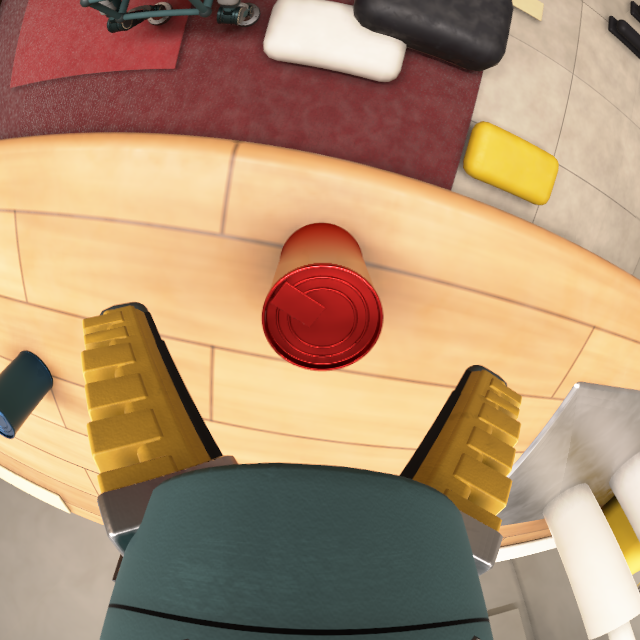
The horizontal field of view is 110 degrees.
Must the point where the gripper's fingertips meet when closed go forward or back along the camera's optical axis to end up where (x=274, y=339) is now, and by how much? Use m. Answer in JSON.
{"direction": "forward", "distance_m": 0.058}

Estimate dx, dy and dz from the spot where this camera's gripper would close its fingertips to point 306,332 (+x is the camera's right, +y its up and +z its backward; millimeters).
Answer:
(-3, 12, -56)

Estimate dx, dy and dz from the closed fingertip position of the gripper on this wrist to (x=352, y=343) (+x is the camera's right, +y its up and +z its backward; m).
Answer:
(0.022, 0.006, -0.060)

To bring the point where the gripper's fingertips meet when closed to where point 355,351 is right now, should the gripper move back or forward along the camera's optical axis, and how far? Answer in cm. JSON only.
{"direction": "forward", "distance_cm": 6.2}

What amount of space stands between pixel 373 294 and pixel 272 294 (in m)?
0.05

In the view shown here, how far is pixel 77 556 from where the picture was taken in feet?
4.40

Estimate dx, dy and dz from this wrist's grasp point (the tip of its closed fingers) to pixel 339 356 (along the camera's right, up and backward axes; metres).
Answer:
(0.015, -0.002, -0.064)

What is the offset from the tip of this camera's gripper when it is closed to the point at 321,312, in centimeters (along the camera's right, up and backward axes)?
(0.5, 2.2, -4.8)

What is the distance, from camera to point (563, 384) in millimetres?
312

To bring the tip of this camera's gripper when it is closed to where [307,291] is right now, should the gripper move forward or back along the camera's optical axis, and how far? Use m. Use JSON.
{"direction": "forward", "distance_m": 0.044}

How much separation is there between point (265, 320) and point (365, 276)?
5.5 cm

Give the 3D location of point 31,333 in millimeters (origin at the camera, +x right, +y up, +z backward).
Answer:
(-325, -15, -275)

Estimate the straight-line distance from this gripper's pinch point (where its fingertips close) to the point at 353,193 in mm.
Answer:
150

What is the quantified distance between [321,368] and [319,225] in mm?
101

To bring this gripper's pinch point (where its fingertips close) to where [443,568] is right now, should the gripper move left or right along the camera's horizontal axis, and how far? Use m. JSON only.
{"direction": "right", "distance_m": 0.021}

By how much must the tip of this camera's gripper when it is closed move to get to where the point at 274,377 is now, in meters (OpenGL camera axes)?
(-0.037, -0.034, -0.181)

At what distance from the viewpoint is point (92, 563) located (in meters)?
1.35

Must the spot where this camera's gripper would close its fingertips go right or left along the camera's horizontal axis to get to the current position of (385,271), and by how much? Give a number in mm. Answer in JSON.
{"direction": "right", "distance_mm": 54}

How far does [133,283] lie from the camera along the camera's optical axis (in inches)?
9.84

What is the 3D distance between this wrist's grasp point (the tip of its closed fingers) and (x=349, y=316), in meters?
0.06
